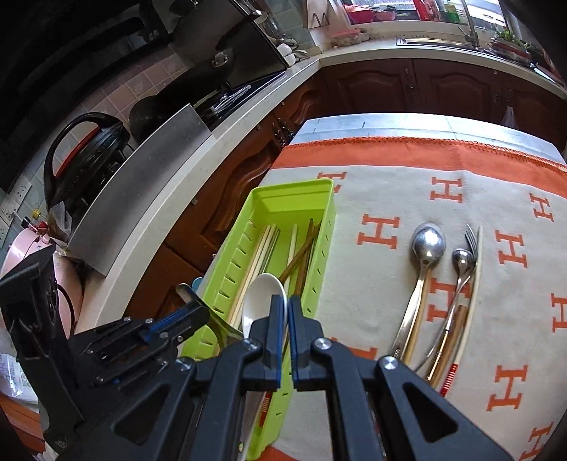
Which object, the spot at pixel (303, 376) or the spot at pixel (313, 407), has more distance to the camera?
spot at pixel (313, 407)
Estimate depth: the spot at pixel (181, 336). (Unit: centimeters) Leave out the unit.
13.7
Find the depth of the spot at pixel (294, 407). (Unit: centimeters) Leave out the unit.
15.9
If I'm looking through this camera, how far away is the spot at pixel (283, 172) (centimeters)? Leave out the unit.
36.7
Need depth of the spot at pixel (230, 112) from the camera. (Unit: centimeters) Leave out the unit.
44.0
